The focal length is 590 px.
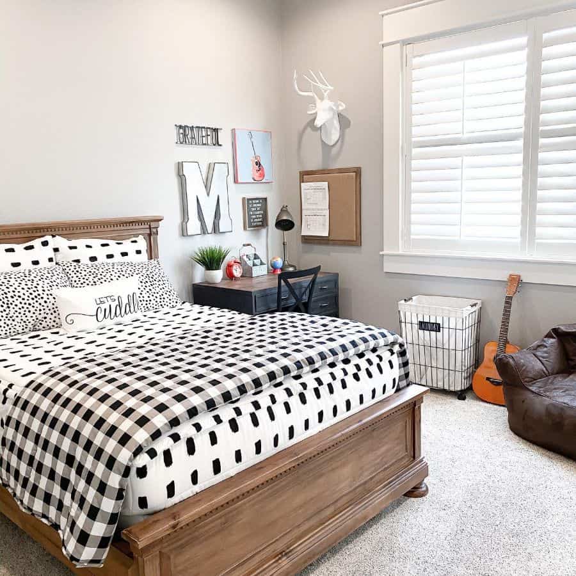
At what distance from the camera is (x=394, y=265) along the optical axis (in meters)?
4.33

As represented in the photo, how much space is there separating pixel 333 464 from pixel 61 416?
39.3 inches

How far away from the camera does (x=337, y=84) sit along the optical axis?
4.45 m

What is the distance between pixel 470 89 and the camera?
3.79 metres

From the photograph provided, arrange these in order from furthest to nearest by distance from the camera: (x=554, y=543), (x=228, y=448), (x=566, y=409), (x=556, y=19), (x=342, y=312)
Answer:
(x=342, y=312) → (x=556, y=19) → (x=566, y=409) → (x=554, y=543) → (x=228, y=448)

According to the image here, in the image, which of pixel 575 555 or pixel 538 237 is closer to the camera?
pixel 575 555

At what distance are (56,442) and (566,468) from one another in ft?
7.57

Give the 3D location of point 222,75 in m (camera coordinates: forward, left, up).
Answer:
(4.34, 0.48, 1.56)

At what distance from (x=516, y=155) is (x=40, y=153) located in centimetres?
286

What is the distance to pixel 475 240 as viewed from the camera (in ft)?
12.9

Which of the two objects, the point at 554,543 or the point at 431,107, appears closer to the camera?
the point at 554,543

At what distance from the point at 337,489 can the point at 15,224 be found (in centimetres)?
224

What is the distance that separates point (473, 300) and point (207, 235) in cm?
193

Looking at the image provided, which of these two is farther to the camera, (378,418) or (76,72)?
(76,72)

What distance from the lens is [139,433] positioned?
1.70 m

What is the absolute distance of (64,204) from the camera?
11.6ft

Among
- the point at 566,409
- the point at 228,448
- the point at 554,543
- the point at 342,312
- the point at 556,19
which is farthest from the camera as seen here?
the point at 342,312

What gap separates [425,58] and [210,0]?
158cm

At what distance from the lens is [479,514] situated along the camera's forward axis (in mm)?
2480

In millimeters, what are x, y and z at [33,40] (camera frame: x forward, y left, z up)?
(3312, 1425, 1385)

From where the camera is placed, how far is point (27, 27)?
129 inches

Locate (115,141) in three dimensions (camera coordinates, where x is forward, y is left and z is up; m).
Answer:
(3.74, 1.09, 0.93)

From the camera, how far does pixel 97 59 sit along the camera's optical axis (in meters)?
3.61
